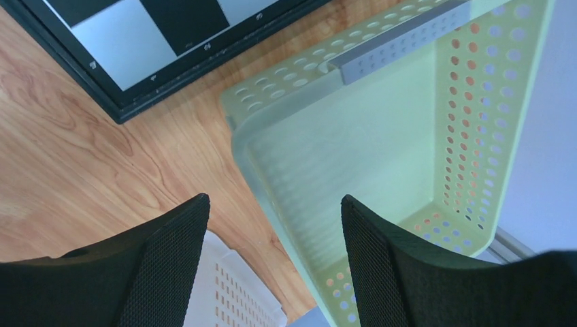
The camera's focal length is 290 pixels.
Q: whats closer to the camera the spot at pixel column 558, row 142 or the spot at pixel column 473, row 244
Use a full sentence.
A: For the spot at pixel column 558, row 142 versus the spot at pixel column 473, row 244, closer to the camera is the spot at pixel column 558, row 142.
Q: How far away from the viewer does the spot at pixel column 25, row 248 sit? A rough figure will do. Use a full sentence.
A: The spot at pixel column 25, row 248 lies at roughly 21 cm from the camera.
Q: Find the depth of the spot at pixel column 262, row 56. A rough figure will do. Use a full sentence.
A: The spot at pixel column 262, row 56 lies at roughly 21 cm from the camera.
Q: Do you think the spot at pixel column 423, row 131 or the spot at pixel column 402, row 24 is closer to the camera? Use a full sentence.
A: Between the spot at pixel column 423, row 131 and the spot at pixel column 402, row 24, the one closer to the camera is the spot at pixel column 402, row 24.
